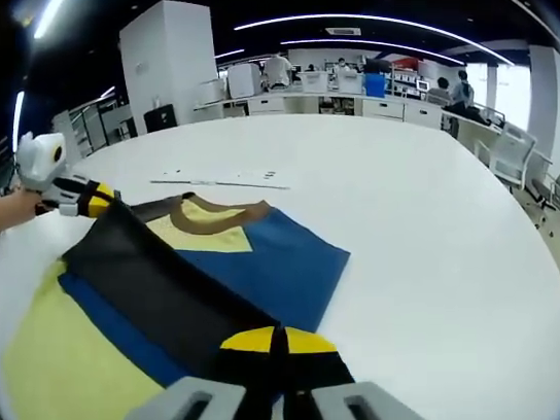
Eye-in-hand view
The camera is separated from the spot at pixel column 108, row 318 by 13 centimeters.
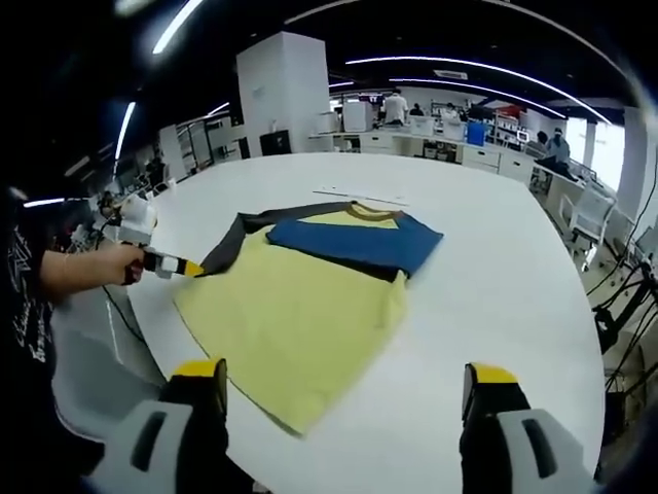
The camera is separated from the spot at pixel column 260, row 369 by 20 centimeters.
